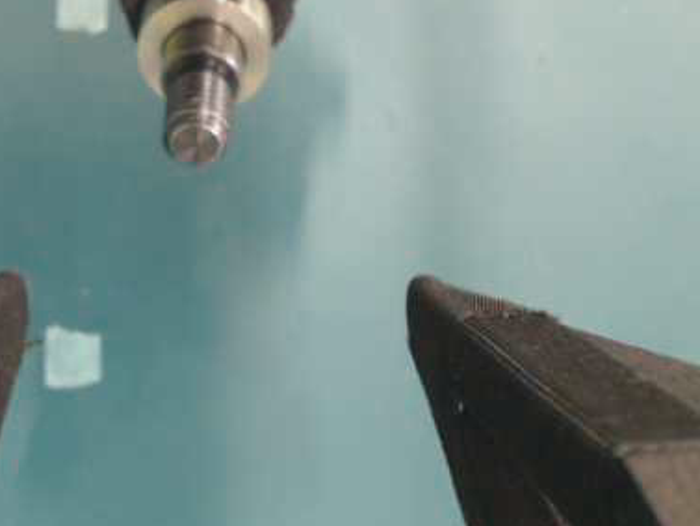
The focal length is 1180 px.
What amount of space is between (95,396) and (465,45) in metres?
0.127

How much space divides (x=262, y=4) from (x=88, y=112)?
0.089 metres

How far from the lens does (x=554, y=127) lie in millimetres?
297

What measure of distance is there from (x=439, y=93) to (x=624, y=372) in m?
0.194

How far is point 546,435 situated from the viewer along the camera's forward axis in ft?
0.335

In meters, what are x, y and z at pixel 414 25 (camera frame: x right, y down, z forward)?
(0.016, -0.060, 0.300)

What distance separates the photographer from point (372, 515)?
0.258 metres

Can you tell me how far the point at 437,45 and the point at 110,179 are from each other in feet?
0.293

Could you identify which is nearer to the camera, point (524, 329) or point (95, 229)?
point (524, 329)

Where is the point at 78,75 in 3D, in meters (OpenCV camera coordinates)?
(-0.065, -0.045, 0.278)

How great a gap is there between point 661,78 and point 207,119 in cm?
16.4

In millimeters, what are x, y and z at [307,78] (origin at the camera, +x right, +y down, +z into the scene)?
(-10, -45, 290)

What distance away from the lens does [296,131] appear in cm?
28.5

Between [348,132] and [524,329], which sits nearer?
[524,329]

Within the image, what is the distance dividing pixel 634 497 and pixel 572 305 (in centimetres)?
20.4

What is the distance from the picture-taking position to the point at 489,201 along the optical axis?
289 mm

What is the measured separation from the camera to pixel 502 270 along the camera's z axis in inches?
11.16

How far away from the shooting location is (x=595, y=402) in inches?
3.89

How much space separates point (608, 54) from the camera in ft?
1.006

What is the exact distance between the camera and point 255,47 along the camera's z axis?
19.8 cm

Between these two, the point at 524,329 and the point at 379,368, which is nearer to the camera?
the point at 524,329
